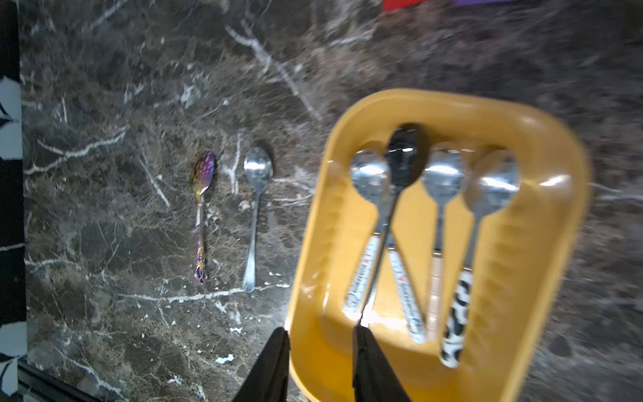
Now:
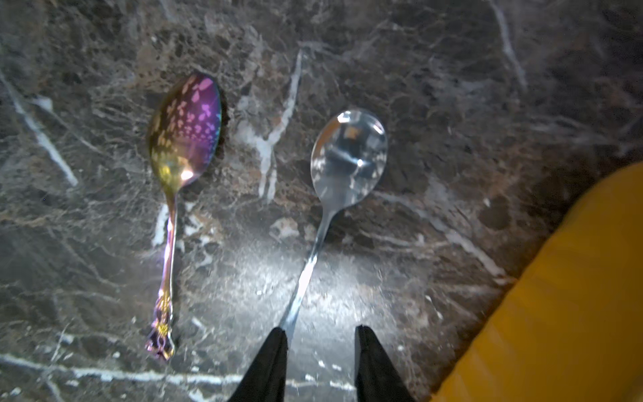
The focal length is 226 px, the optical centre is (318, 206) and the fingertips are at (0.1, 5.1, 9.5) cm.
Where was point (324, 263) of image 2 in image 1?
[262, 218]
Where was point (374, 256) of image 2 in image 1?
[282, 209]
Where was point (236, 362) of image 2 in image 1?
[233, 280]
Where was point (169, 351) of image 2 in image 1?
[205, 279]
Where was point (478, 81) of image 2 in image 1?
[302, 123]
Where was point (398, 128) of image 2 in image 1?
[278, 150]
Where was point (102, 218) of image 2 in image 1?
[178, 218]
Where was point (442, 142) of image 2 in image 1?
[296, 151]
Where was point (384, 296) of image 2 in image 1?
[291, 229]
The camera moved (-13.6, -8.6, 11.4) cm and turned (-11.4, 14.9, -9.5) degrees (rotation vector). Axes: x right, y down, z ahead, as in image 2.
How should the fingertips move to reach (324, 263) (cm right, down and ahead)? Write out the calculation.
Match in image 1: (262, 218)
Lens distortion: small
Without the rotation = (262, 218) rotated by (11.4, -14.9, 9.5) degrees = (195, 156)
Disparity in x = 195 − 324 = -129 px
Pixels from centre = 195 − 318 = -123 px
Depth = (focal length × move right − pixels from centre × move ahead) / disparity = (226 × (-13.6) − (-123) × 11.4) / (-129) = (-3073.6 − (-1402.2)) / (-129) = -1671.4 / (-129) = 13.0 cm
Right of the camera ≈ 0.4 cm
Down from the camera ≈ 3.1 cm
From the fingertips = (right, down, depth) − fingertips = (0.4, 3.1, 13.0) − (0.1, 5.1, 9.5) = (0.3, -2.0, 3.5) cm
Between the fingers? no
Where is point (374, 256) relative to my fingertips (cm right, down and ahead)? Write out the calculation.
Match in image 1: (282, 209)
Lens distortion: small
Without the rotation = (282, 209) rotated by (11.4, -14.9, 9.5) degrees = (220, 150)
Disparity in x = 220 − 374 = -154 px
Pixels from centre = 220 − 318 = -98 px
Depth = (focal length × move right − pixels from centre × move ahead) / disparity = (226 × (-13.6) − (-98) × 11.4) / (-154) = (-3073.6 − (-1117.2)) / (-154) = -1956.4 / (-154) = 12.7 cm
Right of the camera ≈ 3.2 cm
Down from the camera ≈ 2.6 cm
From the fingertips = (right, down, depth) − fingertips = (3.2, 2.6, 12.7) − (0.1, 5.1, 9.5) = (3.1, -2.5, 3.2) cm
Between the fingers? no
